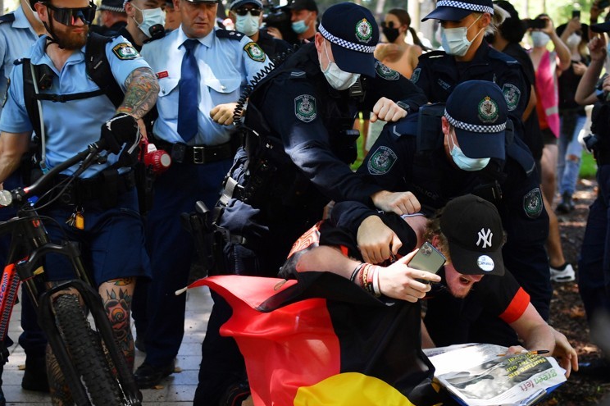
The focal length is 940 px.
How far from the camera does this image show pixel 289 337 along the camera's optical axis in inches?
133

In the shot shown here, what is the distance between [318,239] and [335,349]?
420 millimetres

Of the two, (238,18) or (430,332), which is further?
(238,18)

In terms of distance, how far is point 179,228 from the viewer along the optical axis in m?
5.00

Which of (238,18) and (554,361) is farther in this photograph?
(238,18)

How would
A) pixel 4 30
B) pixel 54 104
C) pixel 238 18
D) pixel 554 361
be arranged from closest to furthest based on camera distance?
pixel 554 361
pixel 54 104
pixel 4 30
pixel 238 18

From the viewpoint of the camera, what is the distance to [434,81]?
510 centimetres

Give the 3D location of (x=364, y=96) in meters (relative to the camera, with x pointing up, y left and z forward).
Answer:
(0.46, -0.26, 4.09)

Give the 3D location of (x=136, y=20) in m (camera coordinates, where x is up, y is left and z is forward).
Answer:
(1.22, 1.13, 6.34)

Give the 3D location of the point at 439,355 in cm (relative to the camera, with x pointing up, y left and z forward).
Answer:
(-55, -49, 340)

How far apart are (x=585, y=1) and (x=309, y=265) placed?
2032 inches

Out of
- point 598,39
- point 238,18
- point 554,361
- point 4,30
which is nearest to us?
point 554,361

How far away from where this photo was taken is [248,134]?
4052mm

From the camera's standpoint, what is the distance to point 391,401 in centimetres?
313

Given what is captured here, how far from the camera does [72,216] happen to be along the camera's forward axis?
157 inches

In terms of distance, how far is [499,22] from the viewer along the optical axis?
649 centimetres

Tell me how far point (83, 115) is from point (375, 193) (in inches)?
53.7

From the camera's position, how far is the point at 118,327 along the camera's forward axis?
382 centimetres

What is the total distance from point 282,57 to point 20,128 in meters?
1.19

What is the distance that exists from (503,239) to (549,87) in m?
5.89

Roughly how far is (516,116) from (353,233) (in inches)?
68.7

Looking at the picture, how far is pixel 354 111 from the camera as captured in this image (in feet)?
13.5

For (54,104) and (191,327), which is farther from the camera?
(191,327)
